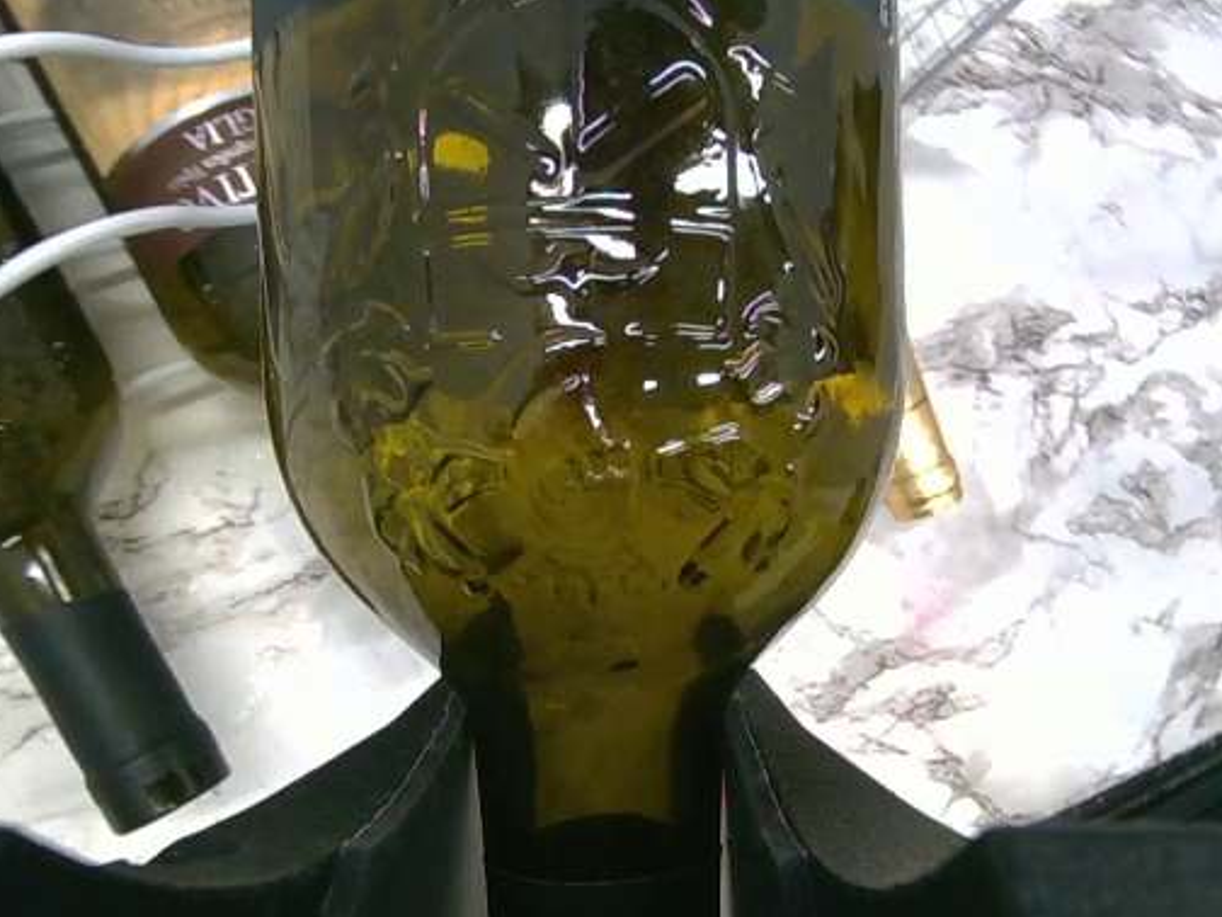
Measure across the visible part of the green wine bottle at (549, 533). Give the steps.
Actual span ≈ 5.9 cm
Edge pixels: (315, 538), (858, 527)
Span in the image = sqrt((858 - 315)^2 + (538 - 527)^2) = 543 px
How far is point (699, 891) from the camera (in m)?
0.108
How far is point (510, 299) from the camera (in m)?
0.084
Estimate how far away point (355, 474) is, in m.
0.093
